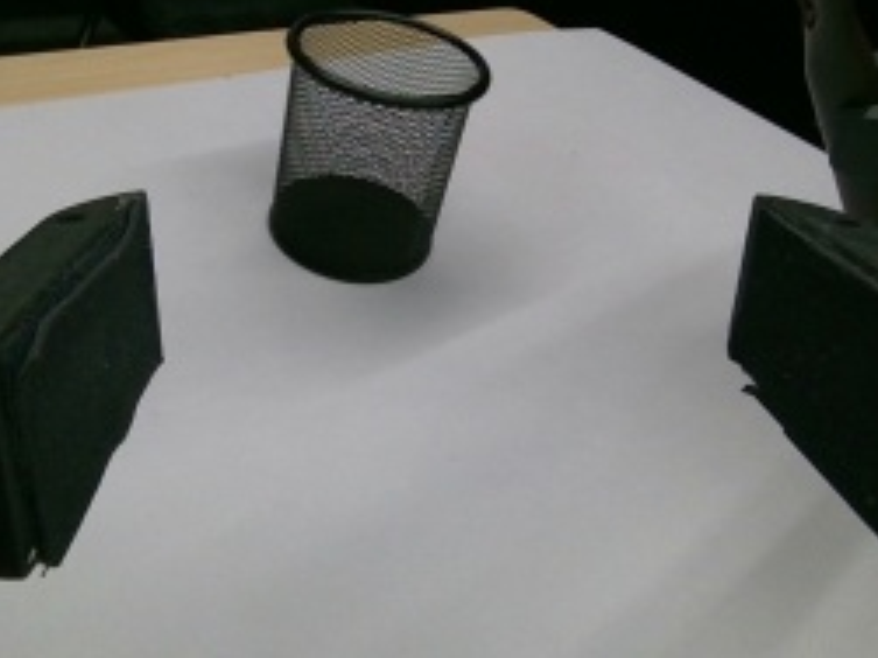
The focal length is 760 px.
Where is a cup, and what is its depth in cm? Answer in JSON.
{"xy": [344, 218], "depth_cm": 33.7}
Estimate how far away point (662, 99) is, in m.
0.62
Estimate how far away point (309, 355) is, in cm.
31.3
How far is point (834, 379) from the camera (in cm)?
8.6
